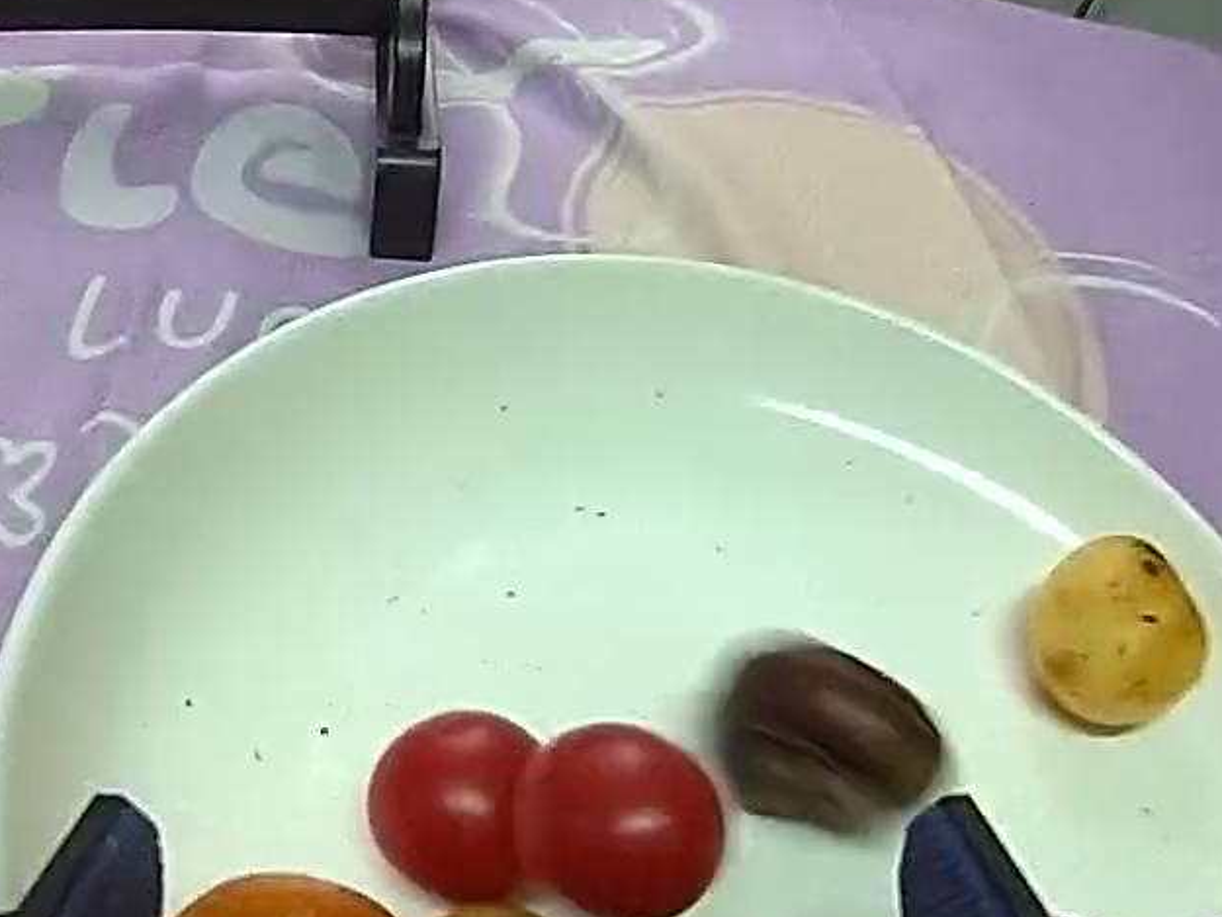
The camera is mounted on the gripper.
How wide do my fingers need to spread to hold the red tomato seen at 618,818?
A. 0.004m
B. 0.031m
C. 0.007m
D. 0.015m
B.
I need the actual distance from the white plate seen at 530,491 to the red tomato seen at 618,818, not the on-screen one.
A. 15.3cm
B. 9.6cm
B.
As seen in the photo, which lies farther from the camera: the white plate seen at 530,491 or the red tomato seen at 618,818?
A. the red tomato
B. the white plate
B.
